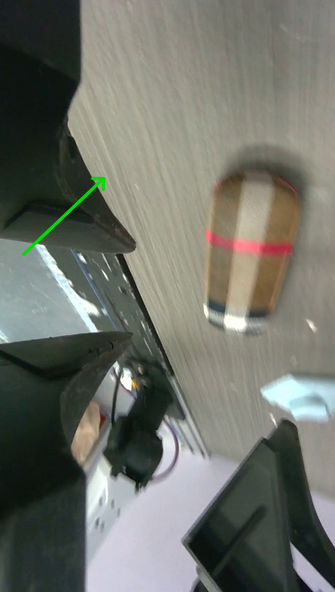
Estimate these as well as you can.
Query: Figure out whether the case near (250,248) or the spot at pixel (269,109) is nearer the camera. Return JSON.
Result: {"answer": "spot at pixel (269,109)"}
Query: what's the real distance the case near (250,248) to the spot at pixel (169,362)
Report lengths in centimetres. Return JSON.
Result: {"answer_cm": 30.1}
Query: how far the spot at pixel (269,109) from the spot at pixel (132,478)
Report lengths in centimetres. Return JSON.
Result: {"answer_cm": 48.3}
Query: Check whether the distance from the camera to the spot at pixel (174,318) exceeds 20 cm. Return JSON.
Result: {"answer": true}
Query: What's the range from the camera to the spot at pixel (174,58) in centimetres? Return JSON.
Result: {"answer_cm": 17.9}
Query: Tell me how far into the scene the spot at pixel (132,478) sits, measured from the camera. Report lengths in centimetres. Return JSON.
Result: {"answer_cm": 44.8}
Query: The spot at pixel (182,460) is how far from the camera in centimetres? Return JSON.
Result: {"answer_cm": 74.6}
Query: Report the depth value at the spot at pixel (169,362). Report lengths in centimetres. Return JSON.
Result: {"answer_cm": 47.1}
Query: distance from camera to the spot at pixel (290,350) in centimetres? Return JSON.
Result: {"answer_cm": 32.5}
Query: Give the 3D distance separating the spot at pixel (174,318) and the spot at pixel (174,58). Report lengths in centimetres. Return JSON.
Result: {"answer_cm": 26.0}
